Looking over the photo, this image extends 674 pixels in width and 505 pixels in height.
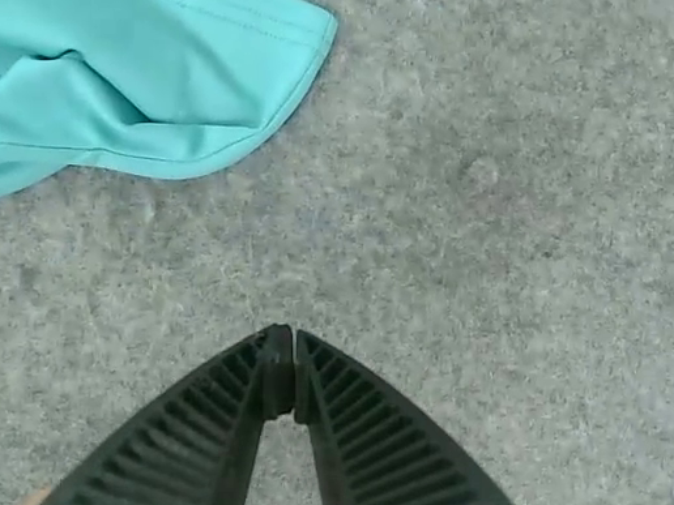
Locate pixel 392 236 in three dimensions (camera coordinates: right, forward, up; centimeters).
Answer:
(2.6, 27.7, 0.7)

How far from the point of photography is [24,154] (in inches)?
8.44

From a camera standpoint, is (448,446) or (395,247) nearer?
(448,446)

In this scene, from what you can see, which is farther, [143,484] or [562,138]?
[562,138]

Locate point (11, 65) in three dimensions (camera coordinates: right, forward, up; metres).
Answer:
(-0.128, 0.231, 0.073)

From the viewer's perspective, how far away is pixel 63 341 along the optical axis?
0.843 ft

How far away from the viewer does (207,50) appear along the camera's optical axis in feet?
0.825

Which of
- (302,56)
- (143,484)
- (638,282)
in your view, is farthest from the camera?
(638,282)

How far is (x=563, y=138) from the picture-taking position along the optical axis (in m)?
0.285

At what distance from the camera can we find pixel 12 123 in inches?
8.28

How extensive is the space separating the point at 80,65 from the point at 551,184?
21.5 centimetres

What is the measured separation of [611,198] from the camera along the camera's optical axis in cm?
29.3

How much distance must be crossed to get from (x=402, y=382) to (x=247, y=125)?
142 mm

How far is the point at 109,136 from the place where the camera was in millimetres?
226

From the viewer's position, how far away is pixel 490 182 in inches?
11.10

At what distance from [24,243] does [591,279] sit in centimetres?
26.5

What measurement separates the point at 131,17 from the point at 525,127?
0.599 feet

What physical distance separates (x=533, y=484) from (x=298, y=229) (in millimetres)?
180

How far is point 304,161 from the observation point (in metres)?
0.266

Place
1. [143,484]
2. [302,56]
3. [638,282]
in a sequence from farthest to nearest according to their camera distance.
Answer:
[638,282]
[302,56]
[143,484]

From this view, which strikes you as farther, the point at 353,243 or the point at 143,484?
the point at 353,243

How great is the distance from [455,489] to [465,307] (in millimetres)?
208

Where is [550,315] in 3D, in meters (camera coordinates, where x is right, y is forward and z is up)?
(0.107, 0.296, -0.031)
